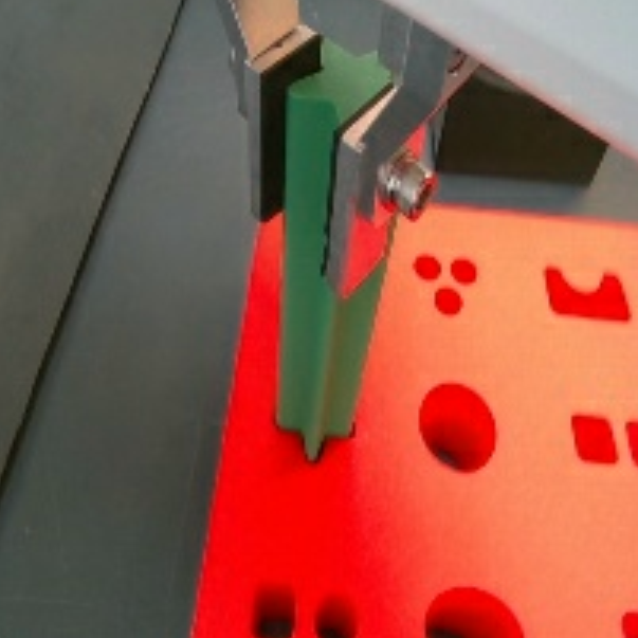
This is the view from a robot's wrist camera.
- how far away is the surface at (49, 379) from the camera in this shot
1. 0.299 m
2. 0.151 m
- 1.
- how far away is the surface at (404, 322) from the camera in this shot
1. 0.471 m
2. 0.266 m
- 2.
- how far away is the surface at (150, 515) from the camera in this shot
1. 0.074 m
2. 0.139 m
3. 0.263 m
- 3.
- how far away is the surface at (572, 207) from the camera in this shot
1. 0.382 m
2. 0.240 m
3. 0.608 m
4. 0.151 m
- 1.
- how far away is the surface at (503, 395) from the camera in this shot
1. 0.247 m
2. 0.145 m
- 1.
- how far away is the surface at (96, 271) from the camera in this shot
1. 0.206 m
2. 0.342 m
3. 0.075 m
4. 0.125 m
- 2.
